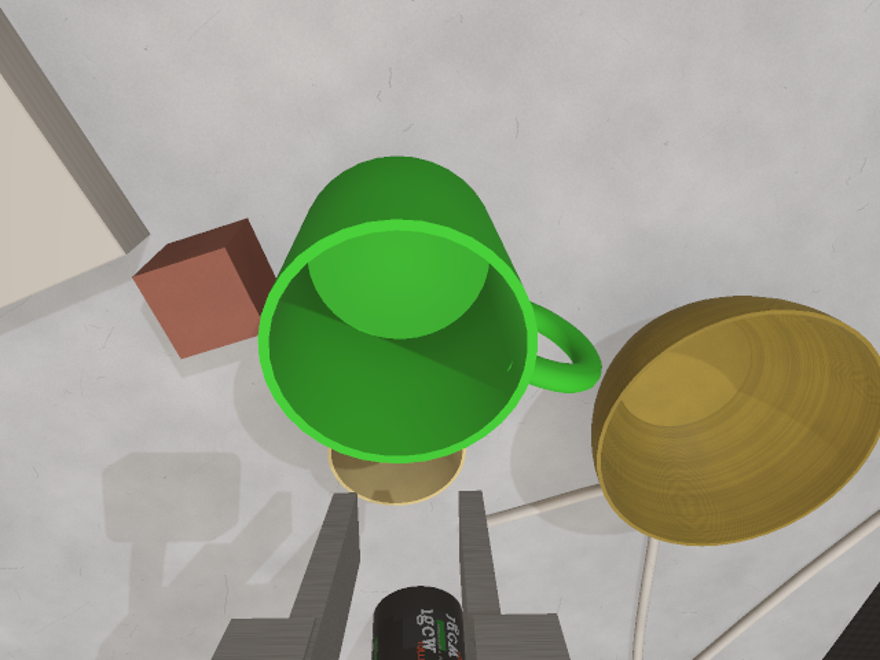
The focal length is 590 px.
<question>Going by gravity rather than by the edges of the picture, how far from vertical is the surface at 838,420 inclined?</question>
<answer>18°</answer>
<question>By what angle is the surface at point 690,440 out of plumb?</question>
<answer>40°</answer>
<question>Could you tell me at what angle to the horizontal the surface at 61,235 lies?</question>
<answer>0°</answer>
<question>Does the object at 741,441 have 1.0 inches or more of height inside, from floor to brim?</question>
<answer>Yep</answer>
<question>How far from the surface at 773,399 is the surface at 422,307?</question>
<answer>6.6 inches</answer>
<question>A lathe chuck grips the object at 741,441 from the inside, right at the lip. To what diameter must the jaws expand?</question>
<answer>4.3 inches</answer>
